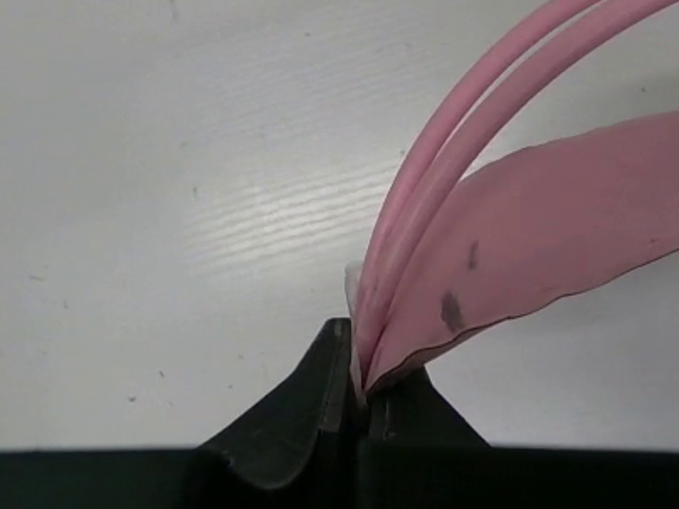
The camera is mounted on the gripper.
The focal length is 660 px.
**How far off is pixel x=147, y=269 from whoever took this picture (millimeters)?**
approx. 393mm

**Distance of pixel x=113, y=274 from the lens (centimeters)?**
approx. 39.9cm

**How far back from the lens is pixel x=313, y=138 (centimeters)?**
approx. 36.1cm

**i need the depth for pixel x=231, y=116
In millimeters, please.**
approx. 371mm

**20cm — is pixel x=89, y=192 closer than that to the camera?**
no

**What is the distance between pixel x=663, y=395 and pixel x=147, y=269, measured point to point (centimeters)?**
approx. 29.4cm

